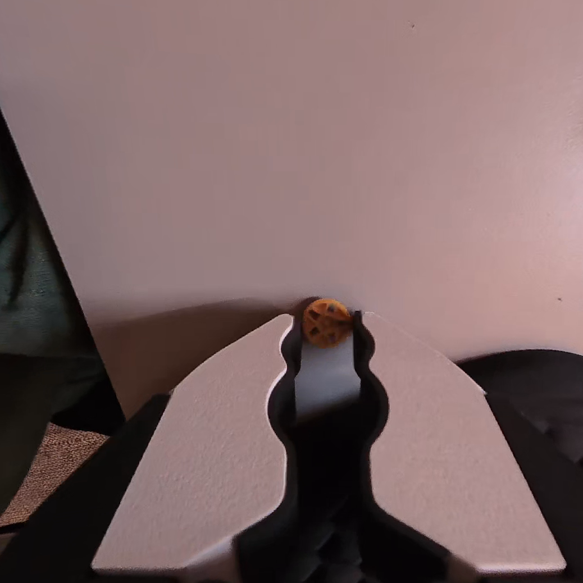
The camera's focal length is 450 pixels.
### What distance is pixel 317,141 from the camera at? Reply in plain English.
Depth: 14 cm.

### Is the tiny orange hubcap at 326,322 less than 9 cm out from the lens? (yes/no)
no

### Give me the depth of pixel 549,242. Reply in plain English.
13 cm from the camera.

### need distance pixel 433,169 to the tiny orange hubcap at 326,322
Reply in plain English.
Looks like 6 cm.

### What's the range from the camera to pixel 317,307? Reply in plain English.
Approximately 14 cm.

